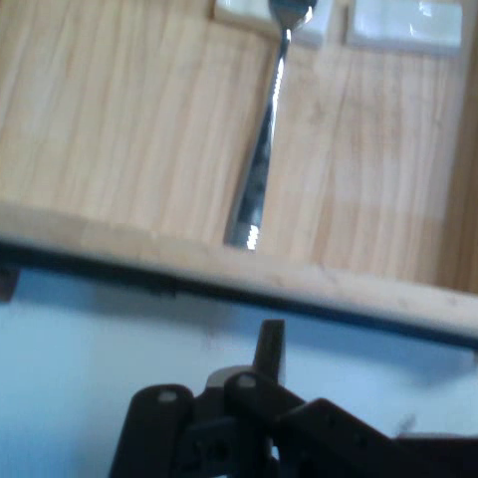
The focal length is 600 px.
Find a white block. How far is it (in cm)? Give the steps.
Position in the image: (426, 27)
Endpoints: (348, 22), (462, 30)
Size in pixels = sqrt((462 - 348)**2 + (30 - 22)**2) = 114 px
Actual size ~ 7.4 cm
Distance = focal length * actual size / size in pixels = 600 * 7.4 / 114 = 38.9 cm
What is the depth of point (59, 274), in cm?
32.0
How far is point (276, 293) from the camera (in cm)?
28.4
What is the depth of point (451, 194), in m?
0.391
